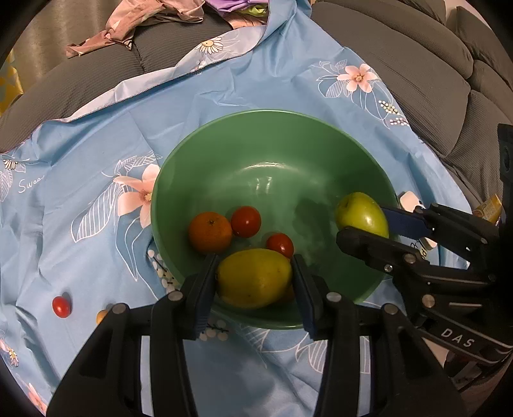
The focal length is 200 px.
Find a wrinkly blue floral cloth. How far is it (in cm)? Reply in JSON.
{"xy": [252, 371], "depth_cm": 11.0}
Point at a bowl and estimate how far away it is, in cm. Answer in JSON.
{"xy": [289, 165], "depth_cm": 23.6}
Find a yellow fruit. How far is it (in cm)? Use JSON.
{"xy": [253, 278], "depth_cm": 9.2}
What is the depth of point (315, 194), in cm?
22.9
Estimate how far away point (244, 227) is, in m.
0.18
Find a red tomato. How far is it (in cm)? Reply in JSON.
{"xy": [246, 220], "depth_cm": 18.4}
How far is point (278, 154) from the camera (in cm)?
23.0
